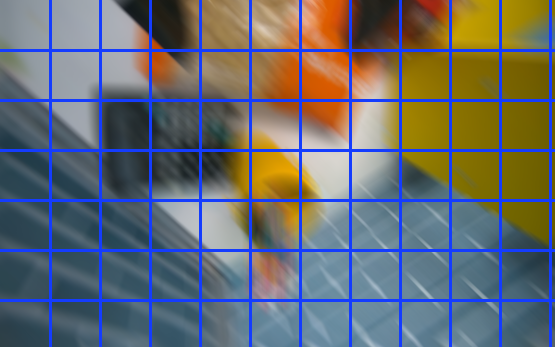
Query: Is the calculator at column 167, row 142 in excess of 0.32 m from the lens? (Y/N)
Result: N
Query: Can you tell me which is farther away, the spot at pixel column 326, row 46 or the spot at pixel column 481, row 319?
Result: spot at pixel column 481, row 319
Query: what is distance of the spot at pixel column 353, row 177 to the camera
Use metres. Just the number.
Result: 0.423
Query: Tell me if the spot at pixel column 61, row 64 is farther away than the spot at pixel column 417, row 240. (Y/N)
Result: N
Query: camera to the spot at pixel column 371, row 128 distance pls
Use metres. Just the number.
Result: 0.371
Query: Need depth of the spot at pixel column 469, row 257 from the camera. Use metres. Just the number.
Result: 0.348
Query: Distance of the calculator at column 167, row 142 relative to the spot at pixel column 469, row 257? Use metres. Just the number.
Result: 0.521
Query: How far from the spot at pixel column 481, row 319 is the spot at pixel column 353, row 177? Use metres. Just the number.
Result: 0.270
